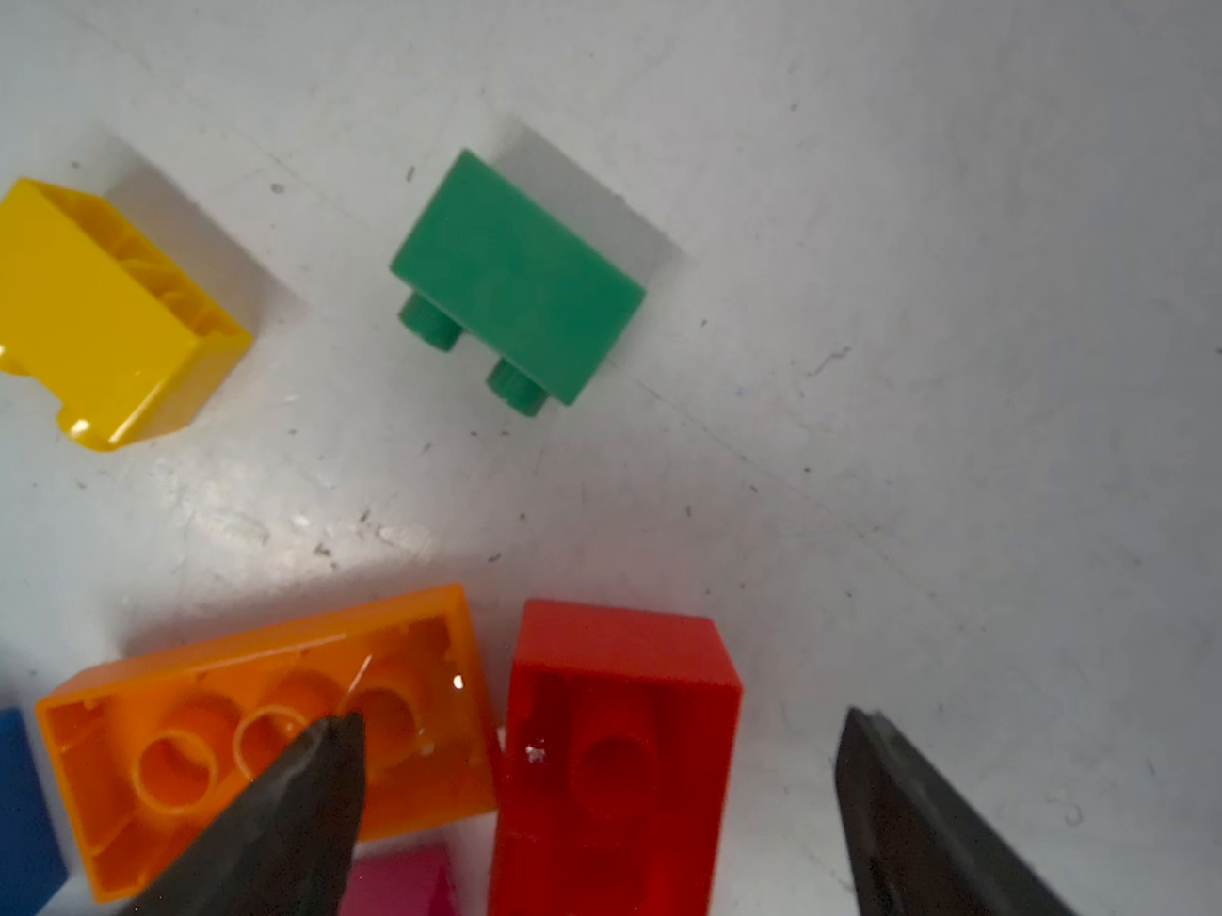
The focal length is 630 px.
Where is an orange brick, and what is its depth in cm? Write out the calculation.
Pixel: (183, 744)
Edges: (62, 794), (486, 695)
Size in pixels = √((486 - 62)² + (794 - 695)²) = 435 px
Real size ≈ 6.4 cm
Depth = focal length · real size / size in pixels = 630 · 6.4 / 435 = 9.3 cm
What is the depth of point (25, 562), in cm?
10.4
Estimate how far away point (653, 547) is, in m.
0.11
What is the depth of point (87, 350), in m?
0.09
